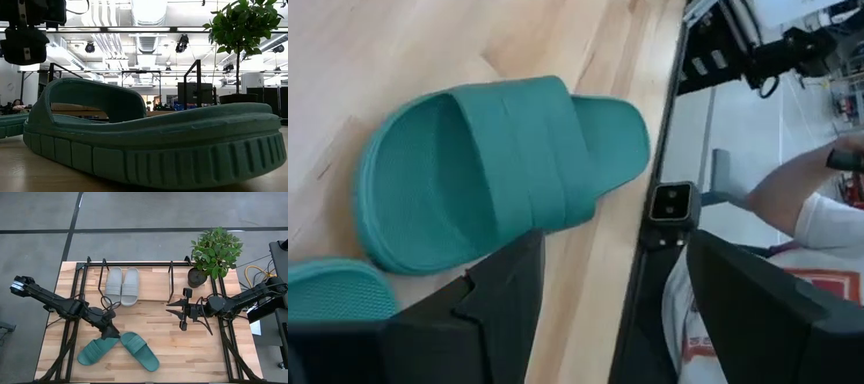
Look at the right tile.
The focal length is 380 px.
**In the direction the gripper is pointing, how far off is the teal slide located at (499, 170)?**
9.9cm

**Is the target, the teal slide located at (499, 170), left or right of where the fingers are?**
left

